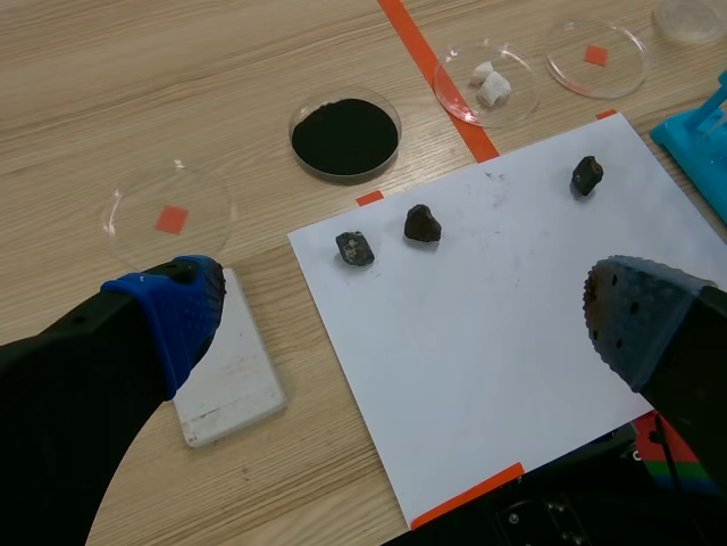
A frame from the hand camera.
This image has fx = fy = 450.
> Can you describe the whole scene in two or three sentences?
A gripper with two dark fingers reaches over a light wooden table holding a sheet of white paper with three dark rock-like pieces on it. Around the paper are several clear round dishes, one filled with dark powder and another holding white chunks. Orange tape marks the table, and a white slab lies on the left.
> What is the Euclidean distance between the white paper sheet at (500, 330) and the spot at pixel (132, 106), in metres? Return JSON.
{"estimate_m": 0.346}
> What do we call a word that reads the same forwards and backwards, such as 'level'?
A word that reads the same in both directions is called a palindrome.
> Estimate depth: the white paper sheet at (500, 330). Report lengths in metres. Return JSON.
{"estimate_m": 0.304}
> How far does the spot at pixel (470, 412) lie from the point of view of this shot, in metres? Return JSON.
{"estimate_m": 0.283}
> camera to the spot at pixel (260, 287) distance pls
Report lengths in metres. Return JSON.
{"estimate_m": 0.312}
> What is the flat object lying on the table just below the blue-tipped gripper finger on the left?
It is a white rectangular slab with rounded corners.
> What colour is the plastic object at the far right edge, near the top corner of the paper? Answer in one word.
Blue
